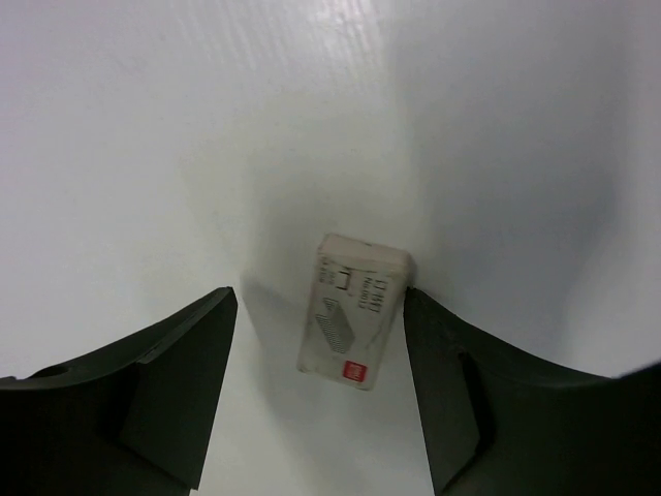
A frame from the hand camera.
what is distance of the white eraser block @ (x=353, y=315) to the camera
Answer in metres. A rough figure will do.

Roughly 0.14 m

Roughly how far is pixel (x=228, y=163) from the white eraser block @ (x=353, y=315) in the actual scene, in metres? A rough figure will do.

Roughly 0.07 m

Can you measure pixel (x=497, y=312) to pixel (x=353, y=102), in metres? A rough figure will do.

Roughly 0.09 m

Is pixel (x=353, y=102) in front of pixel (x=564, y=350), as seen from the camera? Return a boolean.

True

Under 0.32 m from the camera, pixel (x=497, y=312)? Return a boolean.

True

Depth-wise, which is further back, pixel (x=402, y=80) or pixel (x=228, y=163)?

Pixel (x=228, y=163)

